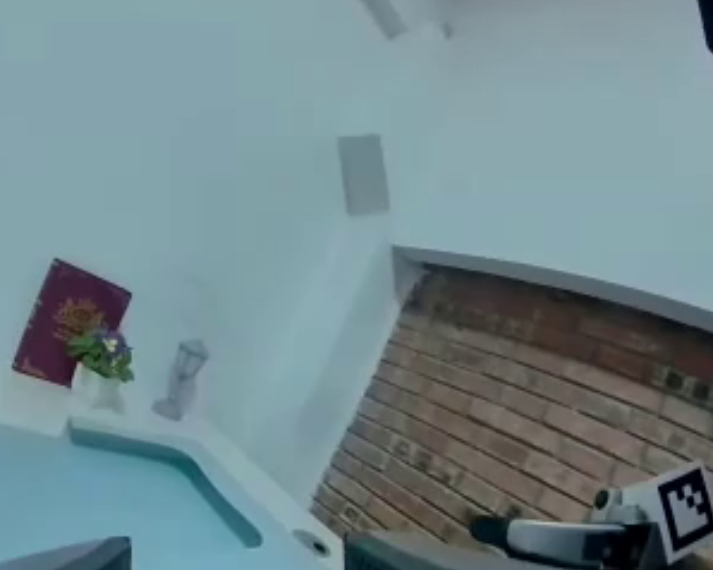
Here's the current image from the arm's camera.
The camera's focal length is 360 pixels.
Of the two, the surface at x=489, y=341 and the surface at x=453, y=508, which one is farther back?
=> surface at x=489, y=341
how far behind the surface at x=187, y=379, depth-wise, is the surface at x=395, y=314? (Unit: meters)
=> 0.435
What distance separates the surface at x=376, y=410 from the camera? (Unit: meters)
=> 1.015
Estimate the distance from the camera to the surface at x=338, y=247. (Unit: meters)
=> 1.087
